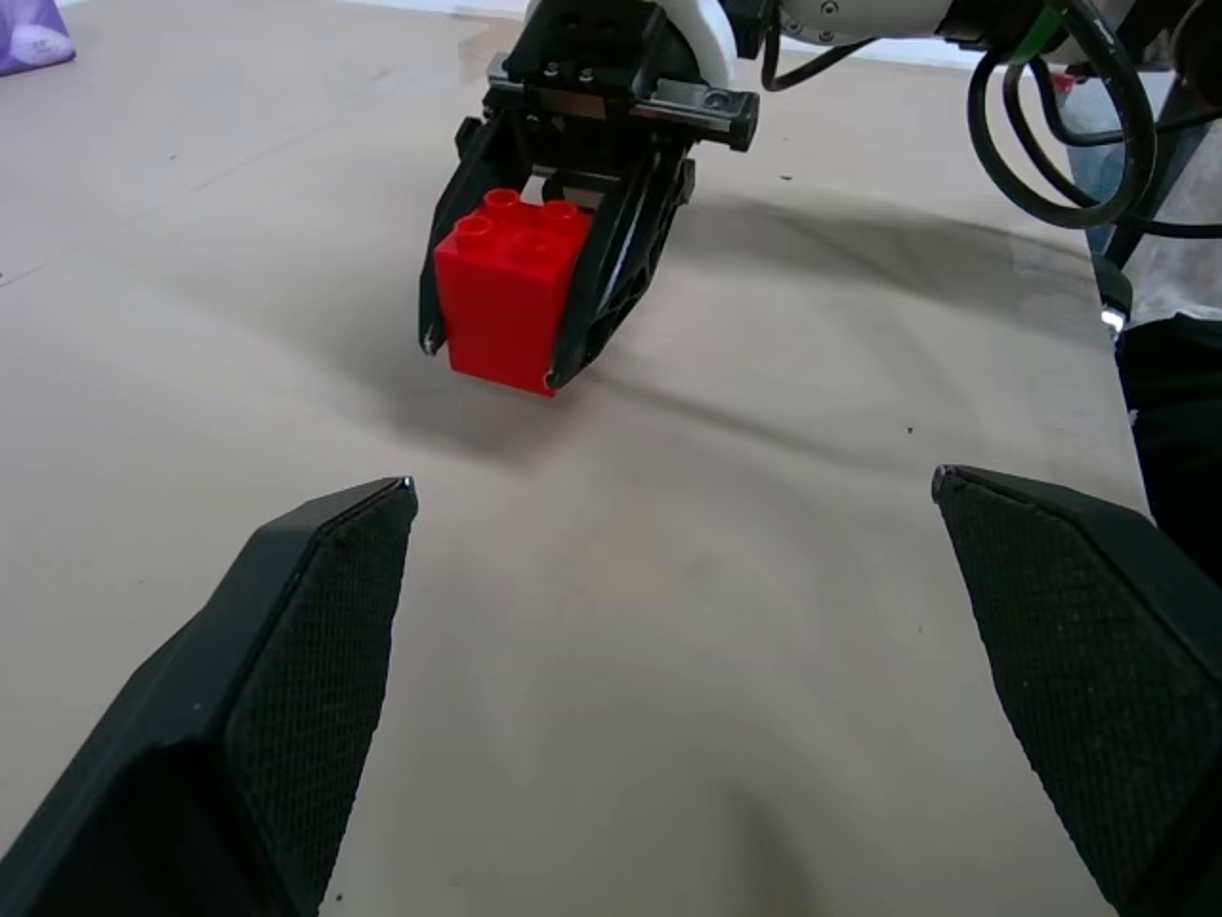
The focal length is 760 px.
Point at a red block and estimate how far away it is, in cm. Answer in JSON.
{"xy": [506, 258], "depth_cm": 18.8}
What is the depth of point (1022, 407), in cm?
24.6
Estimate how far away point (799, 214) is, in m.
0.35
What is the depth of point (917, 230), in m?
0.34
